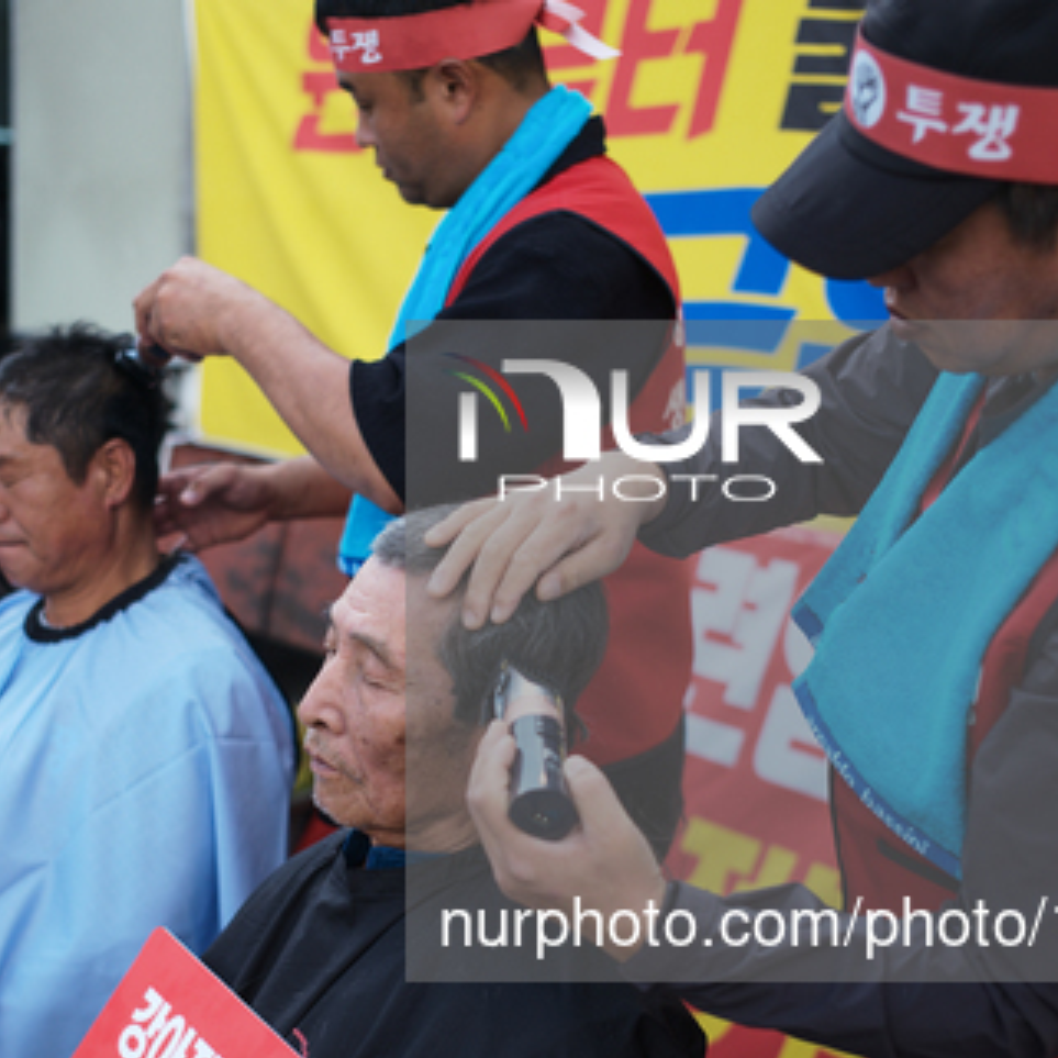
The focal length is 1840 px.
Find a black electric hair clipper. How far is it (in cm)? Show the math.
Pixel: (535, 756)
Opposite edges: (519, 670), (552, 842)
Apparent size = sqrt((552 - 519)^2 + (842 - 670)^2) = 175 px
Physical size ≈ 11.1 cm
Depth = focal length * physical size / apparent size = 1840 * 11.1 / 175 = 116.7 cm
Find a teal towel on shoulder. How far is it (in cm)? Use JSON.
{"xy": [1003, 525], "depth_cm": 119.4}
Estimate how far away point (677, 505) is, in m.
1.49
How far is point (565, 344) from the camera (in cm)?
165.2
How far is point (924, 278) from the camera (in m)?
1.14
